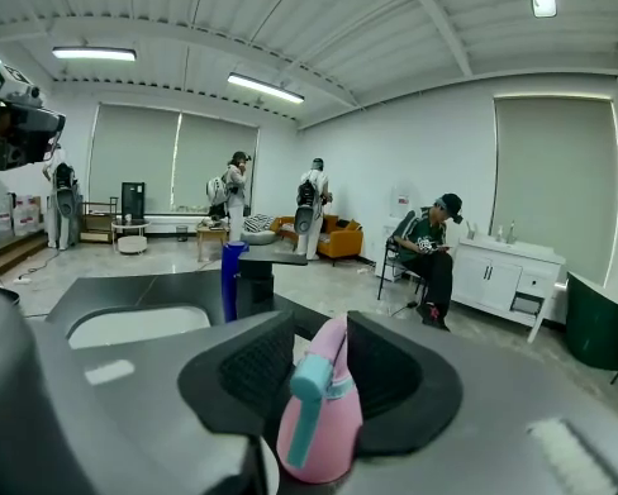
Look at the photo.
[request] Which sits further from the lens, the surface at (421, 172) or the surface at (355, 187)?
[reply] the surface at (355, 187)
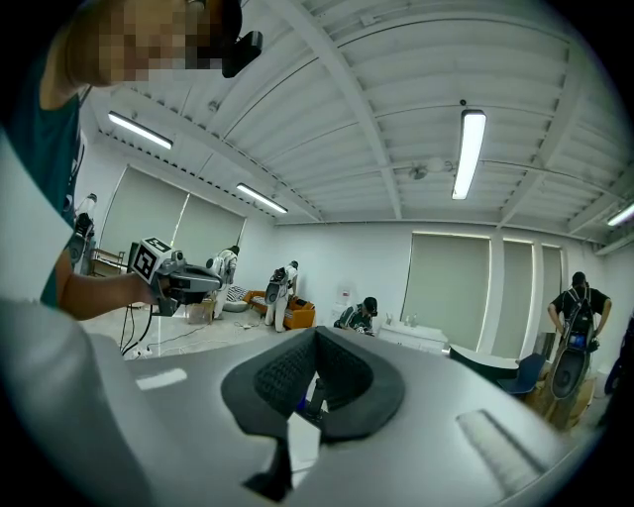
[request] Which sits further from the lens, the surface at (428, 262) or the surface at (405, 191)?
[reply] the surface at (428, 262)
